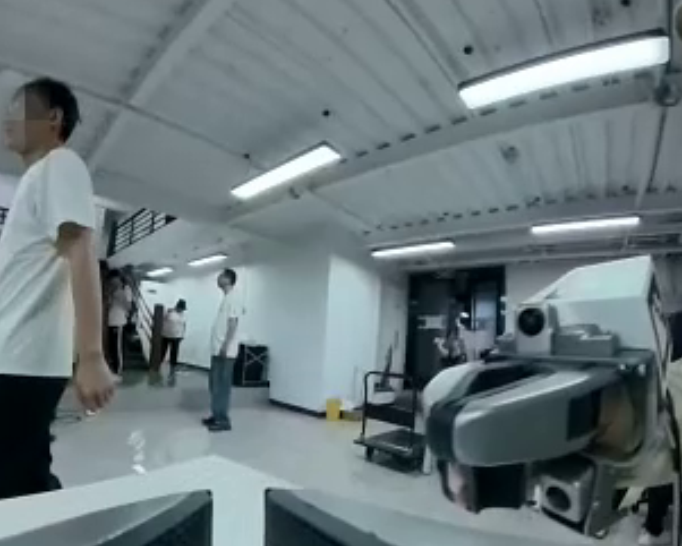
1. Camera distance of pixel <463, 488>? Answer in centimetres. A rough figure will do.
17 cm.
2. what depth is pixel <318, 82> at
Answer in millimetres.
2159 mm.
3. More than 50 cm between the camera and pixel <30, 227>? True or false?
True.
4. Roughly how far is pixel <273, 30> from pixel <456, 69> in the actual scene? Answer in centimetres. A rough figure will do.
107 cm.
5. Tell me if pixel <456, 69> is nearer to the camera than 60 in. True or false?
False.
